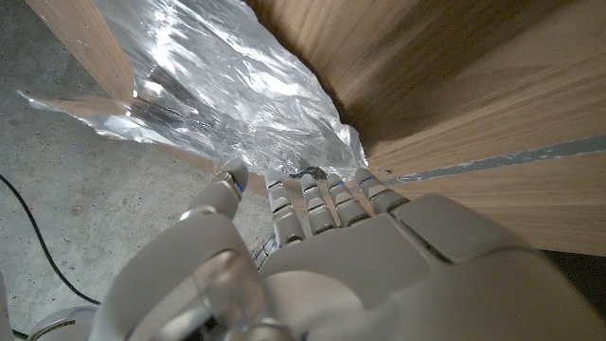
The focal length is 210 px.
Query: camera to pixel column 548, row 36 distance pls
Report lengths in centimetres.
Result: approximately 10.5 centimetres
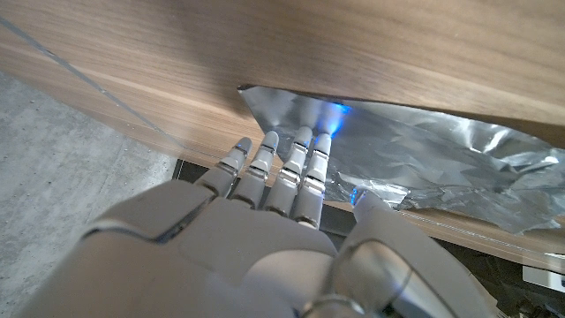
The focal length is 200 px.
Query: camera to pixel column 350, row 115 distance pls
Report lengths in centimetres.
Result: approximately 13.5 centimetres
